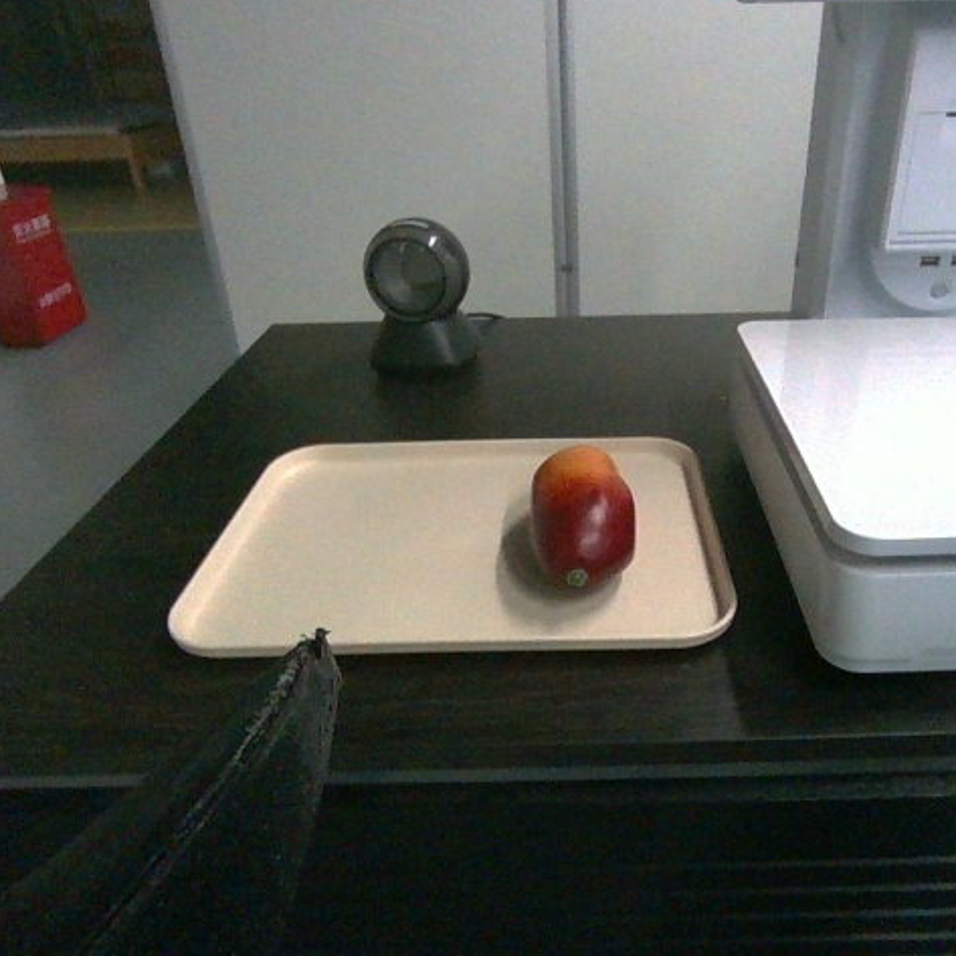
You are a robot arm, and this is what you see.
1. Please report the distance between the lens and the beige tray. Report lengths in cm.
roughly 49.6cm
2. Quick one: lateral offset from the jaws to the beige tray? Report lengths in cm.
12.9cm to the left
